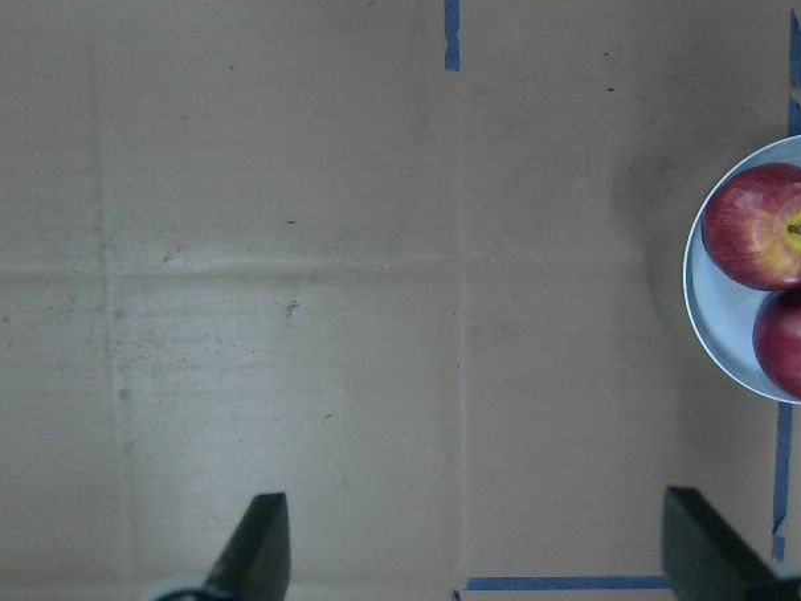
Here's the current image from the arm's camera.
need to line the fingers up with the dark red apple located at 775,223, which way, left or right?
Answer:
right
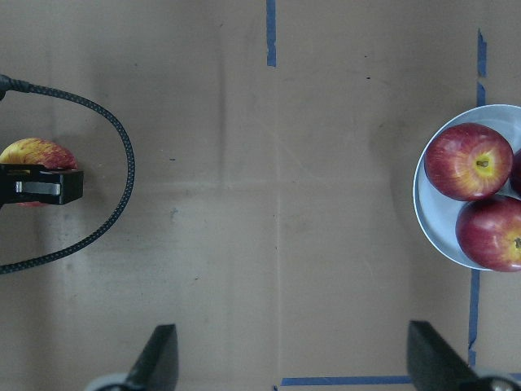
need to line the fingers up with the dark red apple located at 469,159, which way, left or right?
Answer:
right
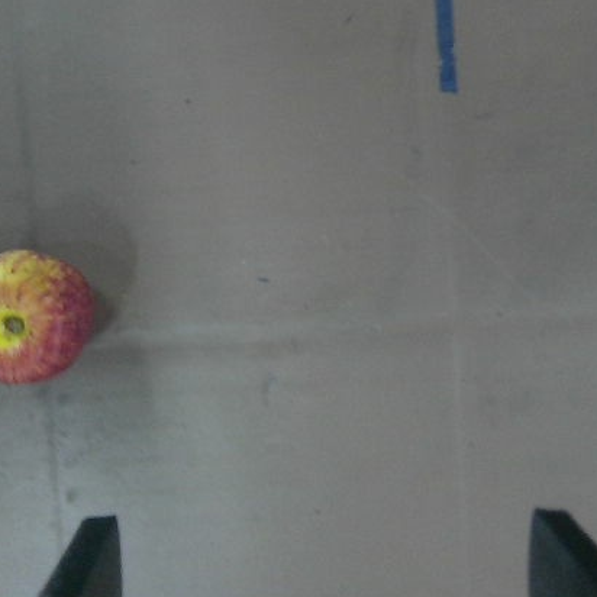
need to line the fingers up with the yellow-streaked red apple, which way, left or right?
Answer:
left
